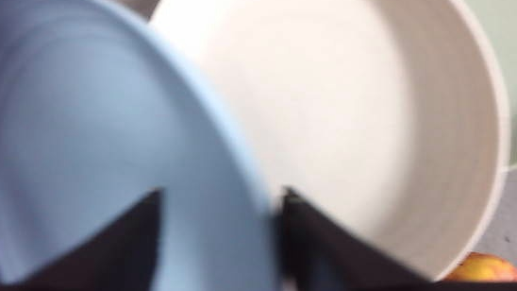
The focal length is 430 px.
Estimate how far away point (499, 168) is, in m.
0.172
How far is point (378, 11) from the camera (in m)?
0.205
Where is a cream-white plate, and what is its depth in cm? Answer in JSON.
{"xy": [354, 69], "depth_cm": 21.8}
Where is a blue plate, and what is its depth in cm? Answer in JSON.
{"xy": [67, 113], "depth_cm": 18.1}
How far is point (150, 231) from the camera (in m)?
0.113
